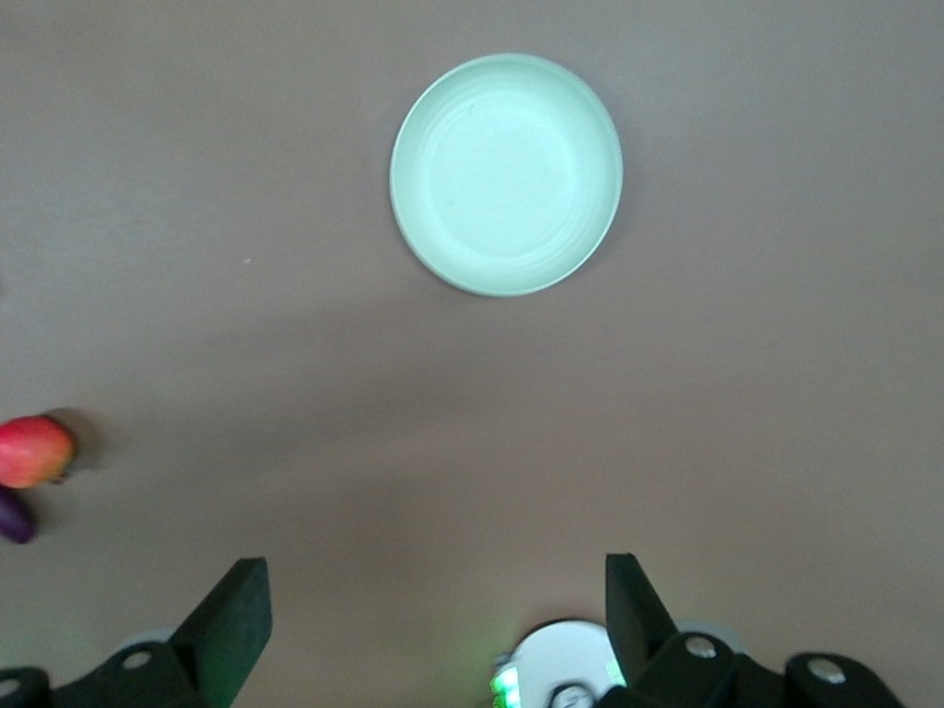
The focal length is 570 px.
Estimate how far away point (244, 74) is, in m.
0.556
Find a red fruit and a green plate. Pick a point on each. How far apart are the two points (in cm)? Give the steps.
Red fruit: pixel (31, 450), depth ≈ 61.0 cm
Green plate: pixel (506, 174), depth ≈ 56.8 cm
Offset in the image plane ≈ 58.3 cm
Depth offset = 61.0 − 56.8 = 4.2 cm
Distance = √(offset in the image plane² + depth offset²) = √(58.3² + 4.2²) = 58.5 cm
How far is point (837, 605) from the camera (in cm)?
69.6
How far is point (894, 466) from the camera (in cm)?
64.4
